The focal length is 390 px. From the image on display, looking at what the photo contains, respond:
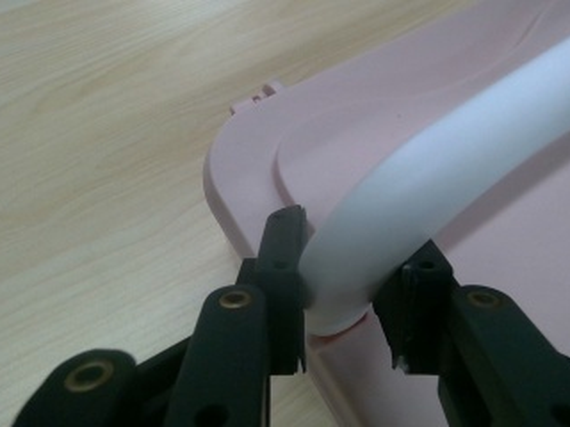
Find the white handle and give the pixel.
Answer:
[494,161]

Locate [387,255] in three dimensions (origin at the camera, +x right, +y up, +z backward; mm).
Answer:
(21, -9, -79)

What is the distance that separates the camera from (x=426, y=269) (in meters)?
0.075

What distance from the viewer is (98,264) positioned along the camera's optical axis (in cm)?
26.0

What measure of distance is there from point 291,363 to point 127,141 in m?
0.252

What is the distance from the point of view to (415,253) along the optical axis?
8.2 cm

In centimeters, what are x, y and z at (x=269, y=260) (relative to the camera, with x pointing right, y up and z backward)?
(-0.3, -1.0, -8.1)

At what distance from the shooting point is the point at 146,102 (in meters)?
0.298

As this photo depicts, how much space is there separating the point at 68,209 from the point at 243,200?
196 millimetres

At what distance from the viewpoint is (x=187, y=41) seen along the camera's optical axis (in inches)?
12.48

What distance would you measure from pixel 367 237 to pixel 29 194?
271 millimetres

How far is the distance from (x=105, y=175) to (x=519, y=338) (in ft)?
0.910

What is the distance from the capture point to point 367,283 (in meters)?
0.083

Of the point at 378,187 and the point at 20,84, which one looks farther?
the point at 20,84

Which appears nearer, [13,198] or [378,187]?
[378,187]

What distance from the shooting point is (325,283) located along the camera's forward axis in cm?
8.2

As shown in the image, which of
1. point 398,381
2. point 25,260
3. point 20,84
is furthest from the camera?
point 20,84

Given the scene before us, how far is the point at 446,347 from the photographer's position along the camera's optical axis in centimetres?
7.4
